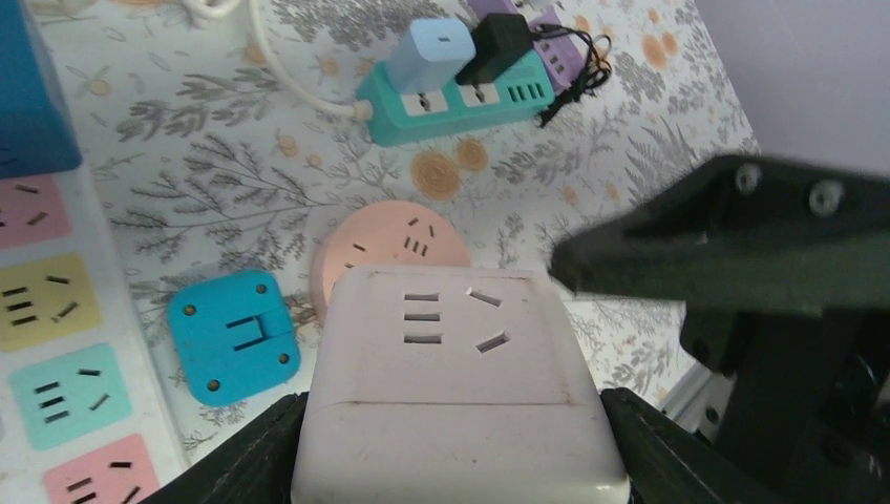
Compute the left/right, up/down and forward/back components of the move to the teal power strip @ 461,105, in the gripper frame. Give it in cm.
right 0.5 cm, then up 2.8 cm, then forward 26.6 cm

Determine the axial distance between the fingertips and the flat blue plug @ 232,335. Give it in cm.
12.2 cm

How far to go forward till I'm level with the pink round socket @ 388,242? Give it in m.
0.181 m

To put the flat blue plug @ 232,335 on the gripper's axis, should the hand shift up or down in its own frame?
down

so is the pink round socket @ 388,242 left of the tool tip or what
yes

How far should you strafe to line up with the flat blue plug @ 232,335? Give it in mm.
left 115 mm

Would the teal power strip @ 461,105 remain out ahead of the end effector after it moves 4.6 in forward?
yes

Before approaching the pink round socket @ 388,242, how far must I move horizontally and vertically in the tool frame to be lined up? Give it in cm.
left 4.0 cm, then down 4.1 cm

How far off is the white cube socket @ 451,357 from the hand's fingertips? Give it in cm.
1.5 cm

